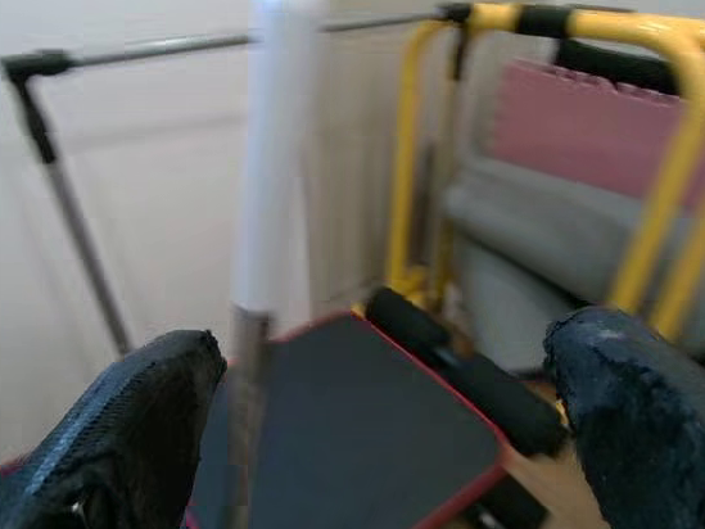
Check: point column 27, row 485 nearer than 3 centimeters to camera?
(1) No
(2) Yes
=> 1
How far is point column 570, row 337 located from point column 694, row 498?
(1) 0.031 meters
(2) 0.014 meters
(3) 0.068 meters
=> 1
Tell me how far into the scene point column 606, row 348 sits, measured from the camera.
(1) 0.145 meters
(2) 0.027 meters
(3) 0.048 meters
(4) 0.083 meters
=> 4
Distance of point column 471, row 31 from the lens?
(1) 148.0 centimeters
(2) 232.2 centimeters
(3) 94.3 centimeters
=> 3
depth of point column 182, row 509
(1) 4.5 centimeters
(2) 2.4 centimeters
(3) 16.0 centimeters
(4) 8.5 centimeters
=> 4
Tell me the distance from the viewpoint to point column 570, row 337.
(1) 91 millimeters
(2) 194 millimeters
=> 1
